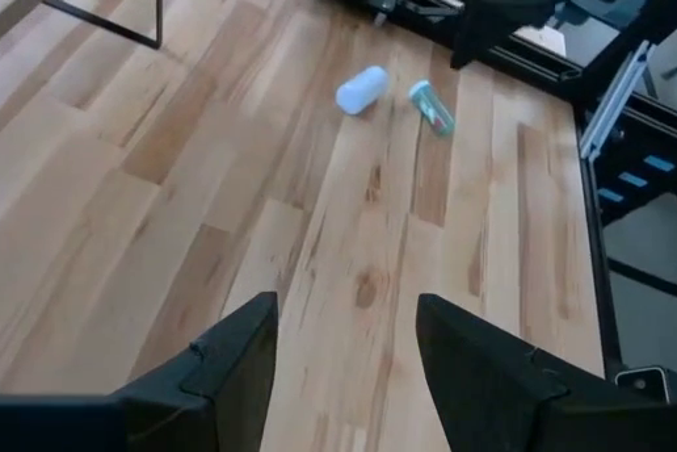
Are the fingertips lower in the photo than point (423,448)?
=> No
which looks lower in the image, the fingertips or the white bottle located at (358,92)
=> The fingertips
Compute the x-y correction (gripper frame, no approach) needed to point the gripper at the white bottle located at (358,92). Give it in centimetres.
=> Right 3.4 centimetres and up 4.8 centimetres
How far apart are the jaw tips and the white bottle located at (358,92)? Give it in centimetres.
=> Approx. 39.1 centimetres
